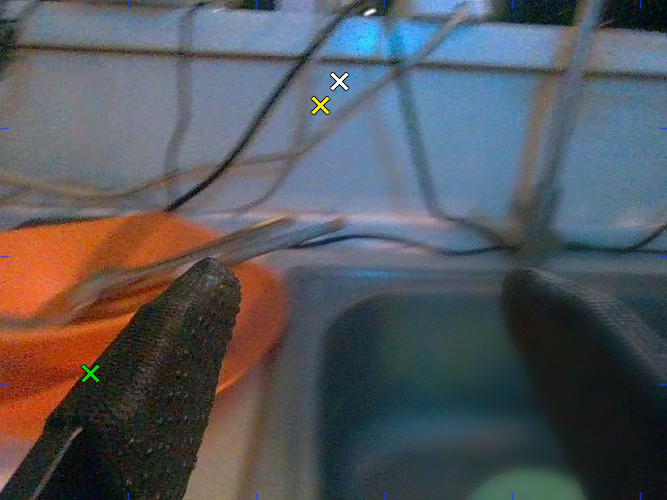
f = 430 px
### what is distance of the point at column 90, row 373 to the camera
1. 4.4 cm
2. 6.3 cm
2

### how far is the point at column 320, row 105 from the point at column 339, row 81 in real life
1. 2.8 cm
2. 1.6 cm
1

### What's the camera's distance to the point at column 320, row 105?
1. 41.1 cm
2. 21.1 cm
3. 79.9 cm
1

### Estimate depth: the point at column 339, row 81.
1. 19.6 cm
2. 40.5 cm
2

